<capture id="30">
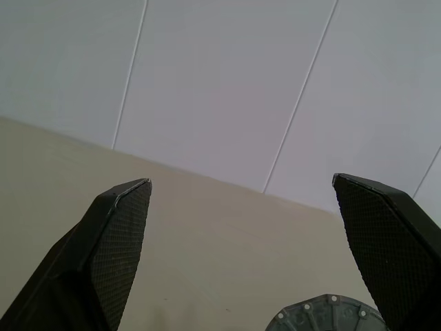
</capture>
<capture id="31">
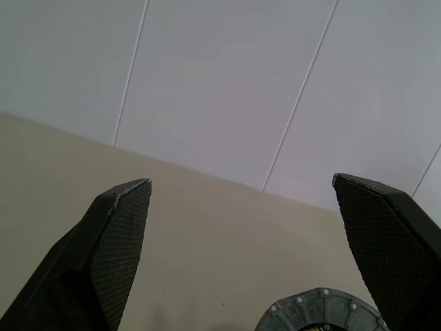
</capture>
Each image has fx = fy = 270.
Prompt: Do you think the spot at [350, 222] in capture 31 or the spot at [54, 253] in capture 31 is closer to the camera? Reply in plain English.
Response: The spot at [350, 222] in capture 31 and the spot at [54, 253] in capture 31 differ in depth, and the closer of them is the spot at [54, 253] in capture 31.

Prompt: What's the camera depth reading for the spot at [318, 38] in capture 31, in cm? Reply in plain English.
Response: The depth of the spot at [318, 38] in capture 31 is 57.2 cm.

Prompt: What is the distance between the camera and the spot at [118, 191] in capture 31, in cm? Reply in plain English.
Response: The spot at [118, 191] in capture 31 has a depth from the camera of 8.0 cm.

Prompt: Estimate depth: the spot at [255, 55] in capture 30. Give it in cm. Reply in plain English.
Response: Looking through the camera, the spot at [255, 55] in capture 30 is about 57.9 cm away.

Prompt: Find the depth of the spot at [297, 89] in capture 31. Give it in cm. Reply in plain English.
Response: The range from the camera to the spot at [297, 89] in capture 31 is 60.8 cm.

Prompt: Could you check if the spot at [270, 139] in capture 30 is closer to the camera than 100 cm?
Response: Yes.

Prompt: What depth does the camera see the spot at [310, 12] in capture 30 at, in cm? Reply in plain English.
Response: In camera coordinates, the spot at [310, 12] in capture 30 has a depth of 55.3 cm.

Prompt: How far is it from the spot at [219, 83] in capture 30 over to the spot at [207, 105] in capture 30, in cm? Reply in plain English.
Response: The direct distance between the spot at [219, 83] in capture 30 and the spot at [207, 105] in capture 30 works out to 5.4 cm.

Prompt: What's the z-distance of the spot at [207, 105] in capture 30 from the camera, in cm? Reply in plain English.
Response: From the look of it, the spot at [207, 105] in capture 30 is 60.7 cm from the camera.

